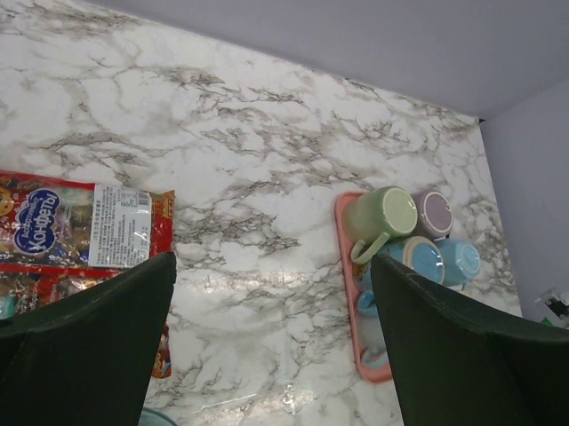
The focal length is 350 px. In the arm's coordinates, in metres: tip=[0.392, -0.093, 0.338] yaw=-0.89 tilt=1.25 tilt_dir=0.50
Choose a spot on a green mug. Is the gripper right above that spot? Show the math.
Green mug: at (382, 215)
Going straight down, the gripper lands at: (154, 308)
Offset right in the image ≈ 0.288 m
Offset up in the image ≈ 0.135 m
Image right, in the arm's axes = (cos(yaw), sin(yaw)) = (cos(-0.89), sin(-0.89)) = (0.629, -0.777)
Image up, in the arm's axes = (-sin(yaw), cos(yaw)) = (0.777, 0.629)
Move = offset right × image right + offset up × image up = 0.288 × (0.629, -0.777) + 0.135 × (0.777, 0.629) = (0.286, -0.139) m
New position = tip + move = (0.392, -0.093) + (0.286, -0.139) = (0.678, -0.232) m
Length of the move = √(0.286² + (-0.139)²) = 0.318 m
Lined up (within 0.02 m)? 0.318 ≥ 0.02, so no
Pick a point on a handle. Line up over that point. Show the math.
Handle: at (358, 257)
Going straight down, the gripper lands at: (154, 308)
Offset right in the image ≈ 0.284 m
Offset up in the image ≈ 0.082 m
Image right, in the arm's axes = (cos(yaw), sin(yaw)) = (cos(-0.89), sin(-0.89)) = (0.629, -0.777)
Image up, in the arm's axes = (-sin(yaw), cos(yaw)) = (0.777, 0.629)
Move = offset right × image right + offset up × image up = 0.284 × (0.629, -0.777) + 0.082 × (0.777, 0.629) = (0.242, -0.169) m
New position = tip + move = (0.392, -0.093) + (0.242, -0.169) = (0.634, -0.262) m
Length of the move = √(0.242² + (-0.169)²) = 0.295 m
Lined up before moving (within 0.02 m)? 0.295 ≥ 0.02, so no
